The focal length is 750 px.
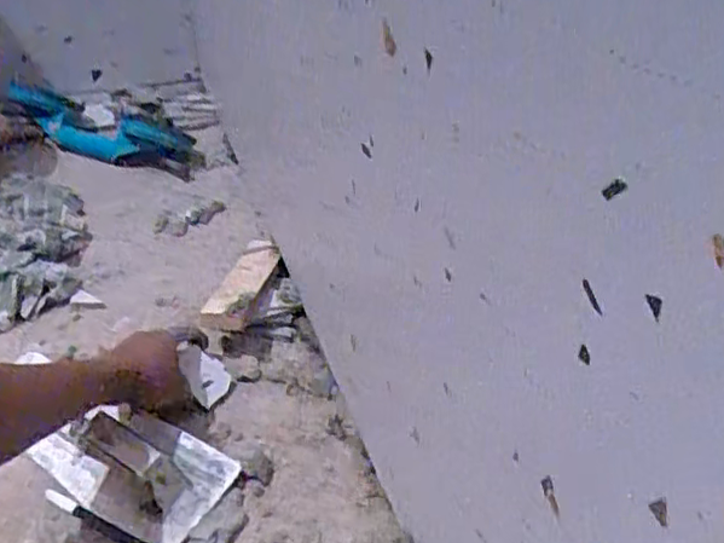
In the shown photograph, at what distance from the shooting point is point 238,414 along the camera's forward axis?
0.81 meters

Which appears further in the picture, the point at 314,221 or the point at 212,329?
the point at 314,221

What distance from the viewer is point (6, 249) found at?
3.069ft

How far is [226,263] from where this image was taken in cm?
94.4

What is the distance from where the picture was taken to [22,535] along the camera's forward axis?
26.71 inches

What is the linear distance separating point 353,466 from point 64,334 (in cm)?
38.2

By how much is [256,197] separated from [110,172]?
0.23 metres

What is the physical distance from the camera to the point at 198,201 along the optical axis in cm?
108.3

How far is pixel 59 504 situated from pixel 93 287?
32.5 centimetres

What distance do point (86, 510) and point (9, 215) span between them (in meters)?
0.45

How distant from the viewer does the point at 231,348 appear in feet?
2.78

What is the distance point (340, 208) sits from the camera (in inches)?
35.46

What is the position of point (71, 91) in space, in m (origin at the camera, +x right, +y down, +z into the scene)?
(-0.462, -0.288, 1.226)

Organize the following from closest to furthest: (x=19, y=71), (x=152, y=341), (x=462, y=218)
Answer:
(x=462, y=218)
(x=152, y=341)
(x=19, y=71)

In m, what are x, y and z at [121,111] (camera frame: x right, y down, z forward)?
(-0.368, -0.245, 1.172)

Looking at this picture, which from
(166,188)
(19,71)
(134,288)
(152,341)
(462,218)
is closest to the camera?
(462,218)

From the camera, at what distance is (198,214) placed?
1.06 metres

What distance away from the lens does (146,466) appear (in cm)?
68.5

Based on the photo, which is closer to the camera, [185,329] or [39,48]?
[185,329]

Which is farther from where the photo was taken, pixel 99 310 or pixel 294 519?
pixel 99 310

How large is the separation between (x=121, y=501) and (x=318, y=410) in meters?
0.21

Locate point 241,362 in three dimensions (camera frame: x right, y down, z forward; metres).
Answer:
(-0.133, 0.101, 0.837)

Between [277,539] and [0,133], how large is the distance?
772mm
